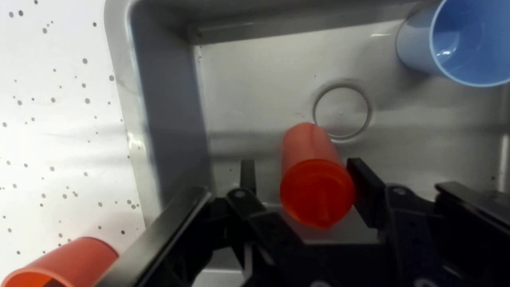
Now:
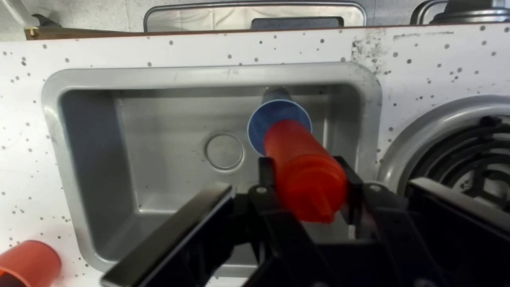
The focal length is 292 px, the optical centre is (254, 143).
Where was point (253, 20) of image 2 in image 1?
out of view
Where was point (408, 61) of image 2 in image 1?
out of view
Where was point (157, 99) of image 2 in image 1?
[247, 42]
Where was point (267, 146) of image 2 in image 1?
moved
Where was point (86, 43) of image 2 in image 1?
out of view
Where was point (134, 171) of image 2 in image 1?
[213, 147]
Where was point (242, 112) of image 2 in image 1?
[374, 50]
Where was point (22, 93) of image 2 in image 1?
[79, 11]
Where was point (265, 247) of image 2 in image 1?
on the gripper
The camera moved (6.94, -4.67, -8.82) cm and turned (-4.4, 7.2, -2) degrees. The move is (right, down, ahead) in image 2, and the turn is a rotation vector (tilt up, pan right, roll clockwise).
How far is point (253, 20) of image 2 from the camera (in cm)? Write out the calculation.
Same point in image 1: out of view, so can't triangulate
Depth by eye ≈ 31.8 cm
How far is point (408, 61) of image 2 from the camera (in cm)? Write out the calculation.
Same point in image 1: out of view, so can't triangulate
Depth by eye ≈ 19.9 cm
